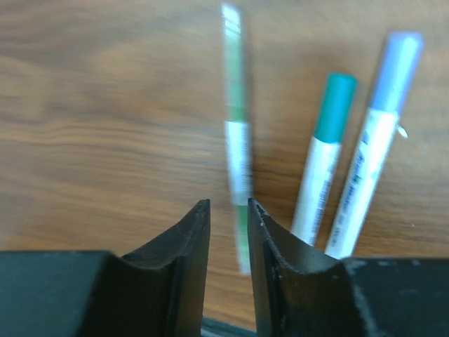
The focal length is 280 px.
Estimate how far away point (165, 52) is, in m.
0.15
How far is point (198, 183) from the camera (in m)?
0.18
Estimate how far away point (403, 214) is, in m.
0.14
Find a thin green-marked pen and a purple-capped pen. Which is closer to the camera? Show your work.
Thin green-marked pen: pixel (237, 126), depth ~ 14.8 cm
Purple-capped pen: pixel (404, 45), depth ~ 11.2 cm
Comparison: 11.2 < 14.8
Answer: purple-capped pen
